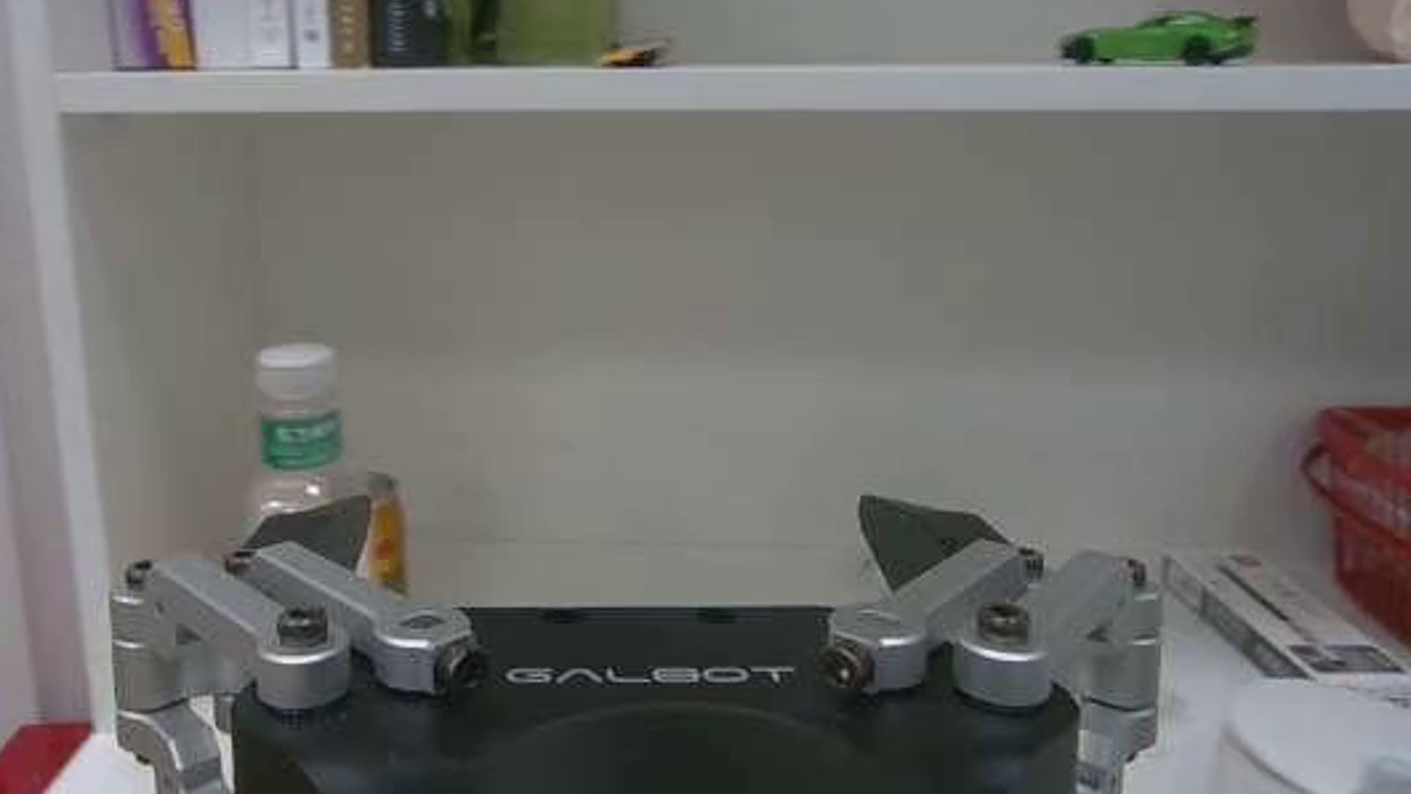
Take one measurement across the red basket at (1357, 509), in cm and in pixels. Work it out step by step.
True size ~ 12.1 cm
Endpoints: (1357, 408), (1357, 600)
Size in pixels = 600 - 408 = 192 px
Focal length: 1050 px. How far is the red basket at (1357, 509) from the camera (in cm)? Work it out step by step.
Depth = focal length * true size / size in pixels = 1050 * 12.1 / 192 = 66.2 cm
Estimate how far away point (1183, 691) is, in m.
0.581
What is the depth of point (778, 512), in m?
0.750
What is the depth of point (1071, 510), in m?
0.733
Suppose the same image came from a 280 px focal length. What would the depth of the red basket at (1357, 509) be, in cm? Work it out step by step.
Depth = focal length * true size / size in pixels = 280 * 12.1 / 192 = 17.6 cm
